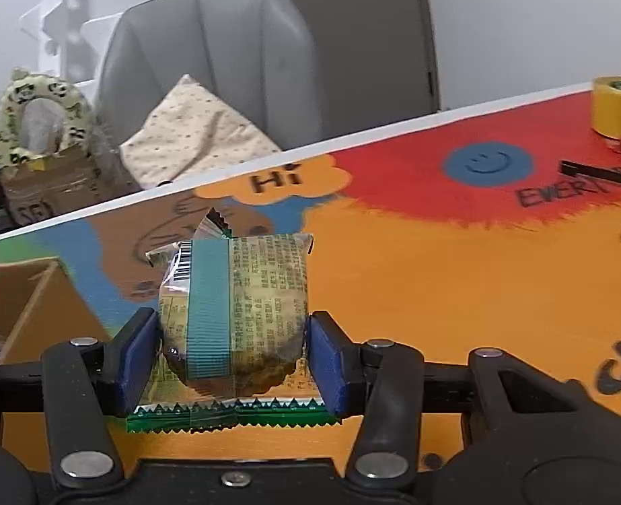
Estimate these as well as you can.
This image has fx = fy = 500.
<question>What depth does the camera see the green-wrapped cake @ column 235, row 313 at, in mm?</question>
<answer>132</answer>
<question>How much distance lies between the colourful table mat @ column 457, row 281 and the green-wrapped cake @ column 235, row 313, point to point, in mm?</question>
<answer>252</answer>
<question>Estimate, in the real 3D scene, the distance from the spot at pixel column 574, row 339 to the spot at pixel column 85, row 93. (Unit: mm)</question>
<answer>1696</answer>
